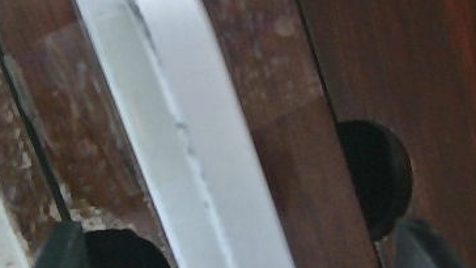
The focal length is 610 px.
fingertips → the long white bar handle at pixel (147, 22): 6.3 centimeters
